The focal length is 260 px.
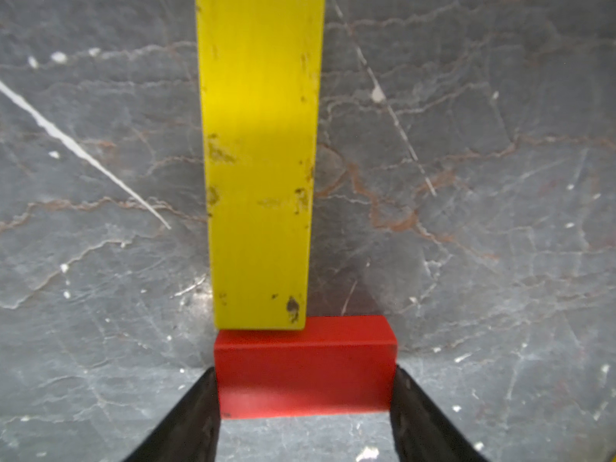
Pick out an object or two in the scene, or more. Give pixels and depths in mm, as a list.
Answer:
- long yellow block (259, 161): 65 mm
- short red block (305, 368): 82 mm

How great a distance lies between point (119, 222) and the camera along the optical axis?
0.082 meters

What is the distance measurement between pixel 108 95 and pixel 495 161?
116 millimetres

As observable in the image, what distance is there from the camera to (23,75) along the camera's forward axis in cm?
6.9

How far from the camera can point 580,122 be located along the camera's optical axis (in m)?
0.079

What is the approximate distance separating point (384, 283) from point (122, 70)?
99 mm

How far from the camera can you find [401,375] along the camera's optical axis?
8.4 cm

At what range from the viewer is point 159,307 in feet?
0.300

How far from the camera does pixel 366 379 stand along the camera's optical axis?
84mm

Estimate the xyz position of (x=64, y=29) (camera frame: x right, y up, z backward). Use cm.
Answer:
(-6.2, 4.8, -6.7)

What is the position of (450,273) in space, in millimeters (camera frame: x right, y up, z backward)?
(51, -14, -92)

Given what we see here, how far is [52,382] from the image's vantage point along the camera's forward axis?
3.88 inches

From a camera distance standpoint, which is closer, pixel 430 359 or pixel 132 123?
pixel 132 123

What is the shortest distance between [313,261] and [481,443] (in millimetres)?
117

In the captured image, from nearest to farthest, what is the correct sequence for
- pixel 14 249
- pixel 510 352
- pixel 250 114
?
pixel 250 114 < pixel 14 249 < pixel 510 352

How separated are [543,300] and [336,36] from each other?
0.374ft

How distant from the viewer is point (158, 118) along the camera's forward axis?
7.4cm

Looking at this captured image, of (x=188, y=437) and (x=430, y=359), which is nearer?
(x=188, y=437)
